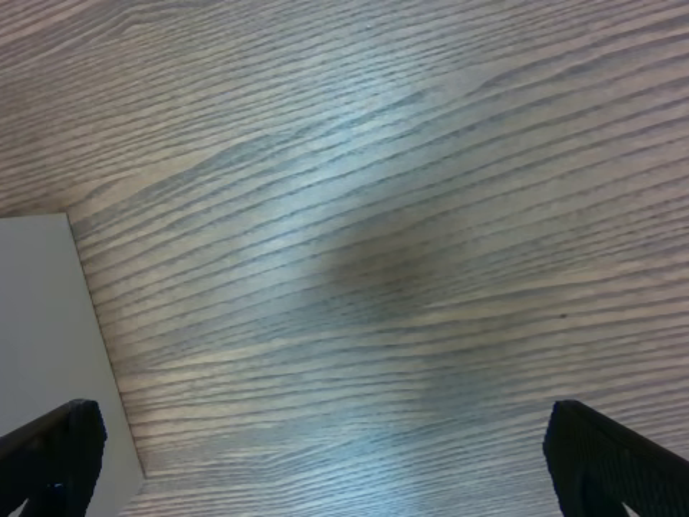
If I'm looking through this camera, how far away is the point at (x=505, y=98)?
0.257 meters
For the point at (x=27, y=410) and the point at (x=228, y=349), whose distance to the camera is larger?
the point at (x=228, y=349)
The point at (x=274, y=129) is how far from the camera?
0.265 meters
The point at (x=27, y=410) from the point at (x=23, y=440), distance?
0.186 meters
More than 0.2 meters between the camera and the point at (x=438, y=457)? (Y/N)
Y
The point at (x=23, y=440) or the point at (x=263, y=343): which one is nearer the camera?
the point at (x=23, y=440)
